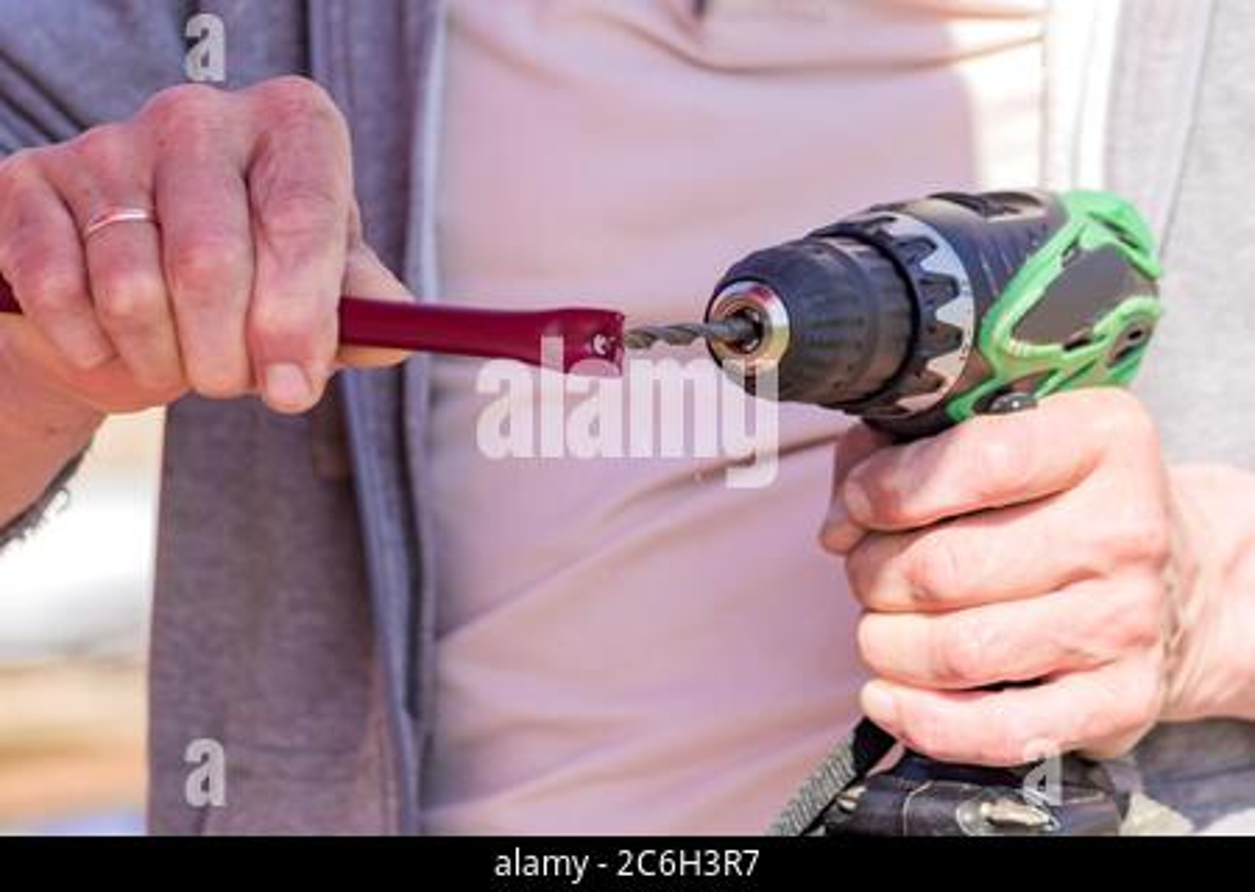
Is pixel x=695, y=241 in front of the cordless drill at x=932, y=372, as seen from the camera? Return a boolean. false
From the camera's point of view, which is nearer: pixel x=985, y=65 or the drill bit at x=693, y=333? The drill bit at x=693, y=333 is nearer the lens.
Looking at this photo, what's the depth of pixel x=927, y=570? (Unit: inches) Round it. Estimated at 41 in.
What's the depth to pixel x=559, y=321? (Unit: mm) I'd estimate 914 mm.
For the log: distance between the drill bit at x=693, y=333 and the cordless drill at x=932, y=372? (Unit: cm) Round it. Roughly 8 cm in a straight line.
